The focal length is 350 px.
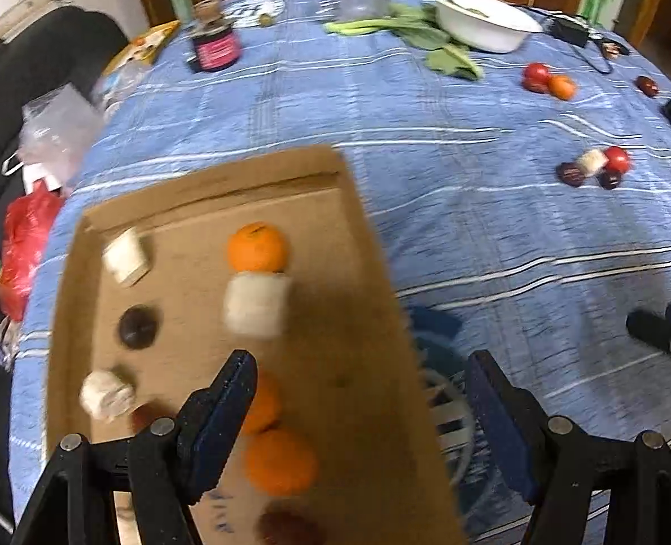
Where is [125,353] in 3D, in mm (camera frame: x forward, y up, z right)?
(192, -53, -137)

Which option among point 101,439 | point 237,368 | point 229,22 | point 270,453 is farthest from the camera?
point 229,22

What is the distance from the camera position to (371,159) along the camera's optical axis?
10.28 inches

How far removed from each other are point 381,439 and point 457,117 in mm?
272

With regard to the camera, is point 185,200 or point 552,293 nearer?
point 552,293

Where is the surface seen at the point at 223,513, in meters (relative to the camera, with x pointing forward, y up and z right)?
(0.144, -0.127, -0.061)

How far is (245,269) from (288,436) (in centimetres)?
9.4

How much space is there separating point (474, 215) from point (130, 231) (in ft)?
0.792

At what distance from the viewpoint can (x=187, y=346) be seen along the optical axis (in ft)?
0.632

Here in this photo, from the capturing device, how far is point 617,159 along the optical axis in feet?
0.760

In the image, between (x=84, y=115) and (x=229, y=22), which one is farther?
(x=84, y=115)

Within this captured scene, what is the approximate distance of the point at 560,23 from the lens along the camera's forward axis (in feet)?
1.216

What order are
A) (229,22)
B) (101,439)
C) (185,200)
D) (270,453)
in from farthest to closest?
(229,22), (185,200), (101,439), (270,453)

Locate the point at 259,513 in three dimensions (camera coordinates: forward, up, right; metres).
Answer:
(0.145, -0.124, -0.041)

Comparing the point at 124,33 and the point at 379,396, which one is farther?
the point at 124,33

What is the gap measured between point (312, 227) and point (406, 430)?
0.141m

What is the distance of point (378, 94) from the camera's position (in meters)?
0.296

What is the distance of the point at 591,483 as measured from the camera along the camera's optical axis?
47 mm

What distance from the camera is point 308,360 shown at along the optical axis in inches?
7.38

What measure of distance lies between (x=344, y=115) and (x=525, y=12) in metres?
0.499

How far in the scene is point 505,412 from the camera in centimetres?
7.6

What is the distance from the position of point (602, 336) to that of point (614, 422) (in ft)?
0.198

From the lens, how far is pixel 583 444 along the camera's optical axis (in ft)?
0.191
